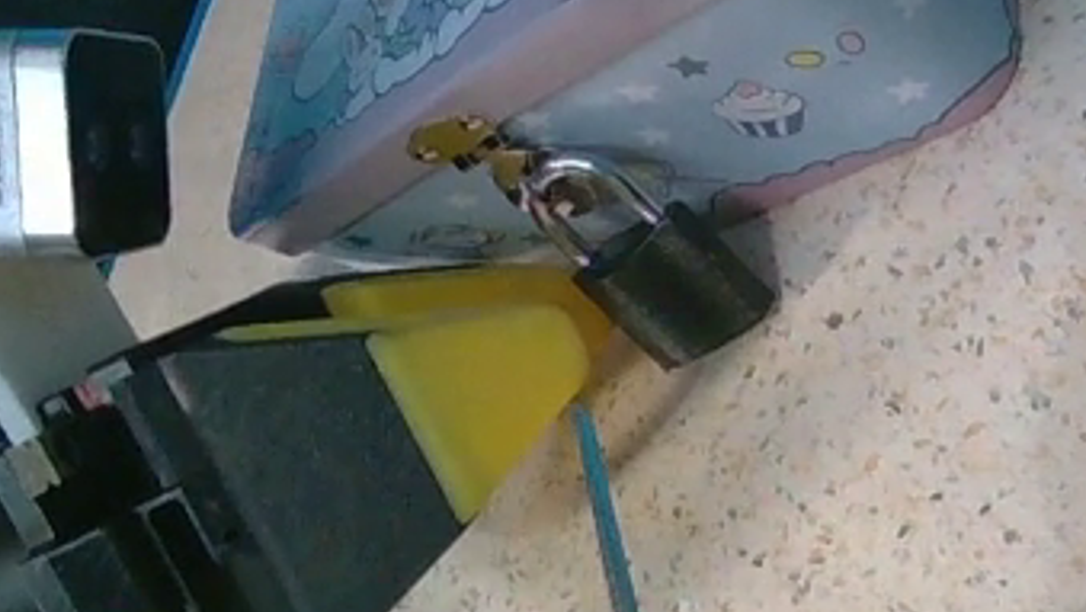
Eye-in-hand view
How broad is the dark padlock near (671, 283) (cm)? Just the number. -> 2.6
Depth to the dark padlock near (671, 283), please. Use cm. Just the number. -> 24.1
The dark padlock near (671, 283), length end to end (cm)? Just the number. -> 5.2
